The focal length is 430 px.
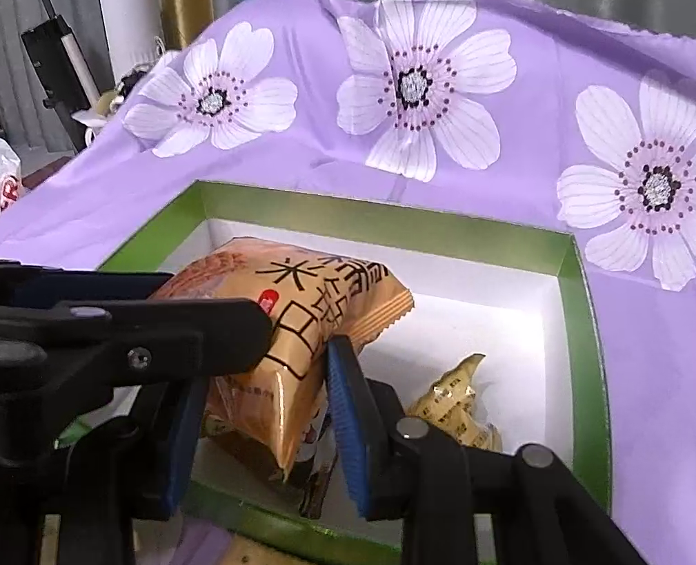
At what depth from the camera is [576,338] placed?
20.4 centimetres

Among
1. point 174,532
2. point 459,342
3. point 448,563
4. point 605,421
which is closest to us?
point 448,563

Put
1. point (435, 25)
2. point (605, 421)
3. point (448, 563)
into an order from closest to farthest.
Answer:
point (448, 563), point (605, 421), point (435, 25)

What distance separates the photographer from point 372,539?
113 mm

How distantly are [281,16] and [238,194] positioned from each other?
354 mm

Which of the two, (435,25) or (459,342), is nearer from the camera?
(459,342)

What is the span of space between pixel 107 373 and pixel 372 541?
95mm

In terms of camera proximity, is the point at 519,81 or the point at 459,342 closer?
the point at 459,342

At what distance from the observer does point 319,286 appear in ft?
0.38

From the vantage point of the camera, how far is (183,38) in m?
0.97

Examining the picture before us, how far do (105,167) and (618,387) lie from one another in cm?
56.2

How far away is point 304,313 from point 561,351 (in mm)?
185

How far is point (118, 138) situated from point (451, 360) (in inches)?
18.46

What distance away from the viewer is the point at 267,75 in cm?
51.2

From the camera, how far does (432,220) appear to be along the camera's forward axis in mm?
261

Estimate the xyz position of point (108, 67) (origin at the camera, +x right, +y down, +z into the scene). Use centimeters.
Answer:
(-78.8, -72.4, 112.5)

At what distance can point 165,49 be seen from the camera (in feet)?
3.00

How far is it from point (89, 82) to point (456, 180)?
3.928ft

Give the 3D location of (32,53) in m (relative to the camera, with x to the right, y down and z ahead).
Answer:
(-0.911, -0.673, 0.852)

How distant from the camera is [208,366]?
0.09 m

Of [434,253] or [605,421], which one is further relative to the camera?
[434,253]

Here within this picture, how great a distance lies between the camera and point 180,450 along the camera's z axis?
0.231 feet

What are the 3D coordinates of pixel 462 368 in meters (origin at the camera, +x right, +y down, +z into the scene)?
(0.056, 0.042, 0.198)
